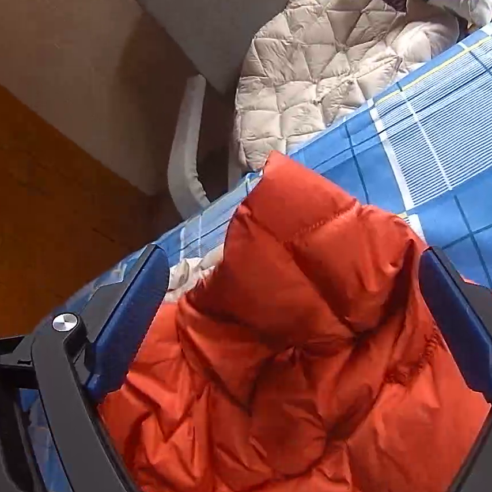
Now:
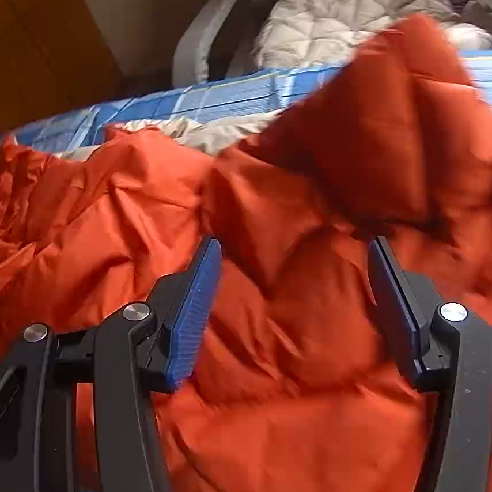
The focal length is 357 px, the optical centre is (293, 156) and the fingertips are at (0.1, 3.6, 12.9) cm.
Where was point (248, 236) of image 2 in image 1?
[218, 375]
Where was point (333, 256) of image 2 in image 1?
[281, 381]
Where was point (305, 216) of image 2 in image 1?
[256, 353]
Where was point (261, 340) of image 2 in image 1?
[248, 449]
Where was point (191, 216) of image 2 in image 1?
[180, 361]
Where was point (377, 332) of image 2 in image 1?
[321, 431]
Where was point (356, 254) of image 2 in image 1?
[300, 374]
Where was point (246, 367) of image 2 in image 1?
[244, 469]
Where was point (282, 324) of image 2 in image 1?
[258, 435]
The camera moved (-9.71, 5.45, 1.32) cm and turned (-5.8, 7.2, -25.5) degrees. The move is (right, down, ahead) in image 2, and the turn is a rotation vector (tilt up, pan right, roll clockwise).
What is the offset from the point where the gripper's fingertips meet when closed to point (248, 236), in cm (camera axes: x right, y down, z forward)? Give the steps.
Same point in image 1: (218, 375)
Lens distortion: too large to triangulate
Estimated depth ≈ 17.9 cm
Right of the camera = (x − centre x) × depth ÷ focal length = (248 − 293) × 17.9 ÷ 357 = -2.3 cm
Down from the camera = (y − centre y) × depth ÷ focal length = (236 − 156) × 17.9 ÷ 357 = 4.0 cm
From the fingertips = (right, down, depth) − fingertips = (-2.3, 4.0, 17.9) − (0.1, 3.6, 12.9) = (-2.4, 0.4, 5.0) cm
Between the fingers? no
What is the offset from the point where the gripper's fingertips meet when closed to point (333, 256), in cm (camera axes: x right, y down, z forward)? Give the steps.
Same point in image 1: (281, 381)
Lens distortion: too large to triangulate
Estimated depth ≈ 15.9 cm
Right of the camera ≈ 1.9 cm
Down from the camera ≈ 4.6 cm
From the fingertips = (right, down, depth) − fingertips = (1.9, 4.6, 15.9) − (0.1, 3.6, 12.9) = (1.8, 1.0, 3.0) cm
Between the fingers? no
